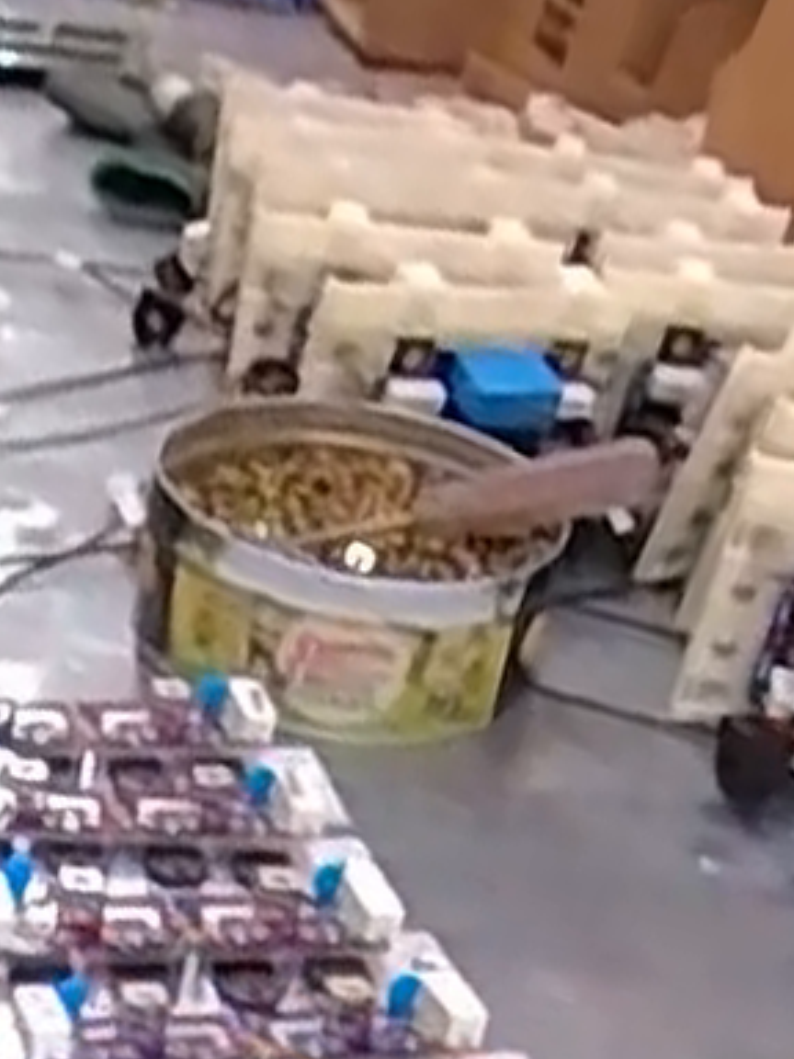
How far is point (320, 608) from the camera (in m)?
0.715
